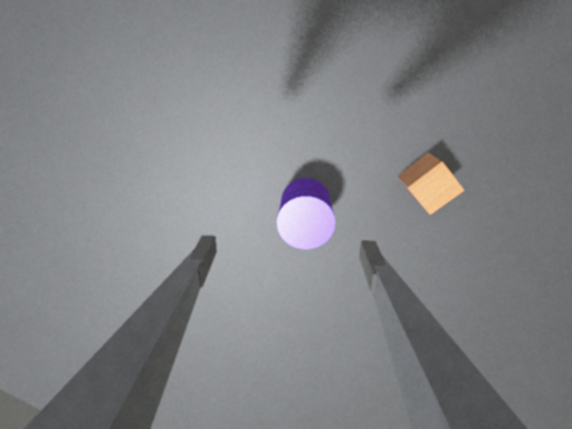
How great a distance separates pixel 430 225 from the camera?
0.800 feet

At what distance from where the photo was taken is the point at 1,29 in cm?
20.4

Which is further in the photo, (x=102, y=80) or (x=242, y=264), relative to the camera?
(x=242, y=264)

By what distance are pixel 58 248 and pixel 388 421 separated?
34.4 cm

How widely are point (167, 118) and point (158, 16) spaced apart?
2.34 inches

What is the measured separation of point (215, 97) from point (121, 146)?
7.6 centimetres

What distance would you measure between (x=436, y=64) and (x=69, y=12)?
0.223m

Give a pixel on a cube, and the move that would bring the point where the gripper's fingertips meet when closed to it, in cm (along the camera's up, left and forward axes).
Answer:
[430,182], offset (3.1, -8.9, 8.4)

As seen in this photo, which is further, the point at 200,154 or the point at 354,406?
the point at 354,406

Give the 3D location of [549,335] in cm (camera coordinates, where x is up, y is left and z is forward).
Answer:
(-10.2, -22.2, 28.0)

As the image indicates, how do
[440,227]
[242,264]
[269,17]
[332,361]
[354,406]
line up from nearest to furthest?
[269,17]
[440,227]
[242,264]
[332,361]
[354,406]

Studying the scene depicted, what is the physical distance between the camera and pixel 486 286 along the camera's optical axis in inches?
10.35

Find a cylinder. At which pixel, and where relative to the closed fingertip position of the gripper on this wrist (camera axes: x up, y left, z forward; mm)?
(305, 213), offset (12, -11, 82)

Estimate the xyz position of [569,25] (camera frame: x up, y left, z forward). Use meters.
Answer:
(0.109, -0.162, 0.190)

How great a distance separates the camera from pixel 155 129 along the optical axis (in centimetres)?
22.4

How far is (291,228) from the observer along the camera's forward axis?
20.8 cm

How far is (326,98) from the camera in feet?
0.694

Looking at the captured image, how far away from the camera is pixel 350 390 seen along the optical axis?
31.7 centimetres

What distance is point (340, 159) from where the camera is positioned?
8.94 inches
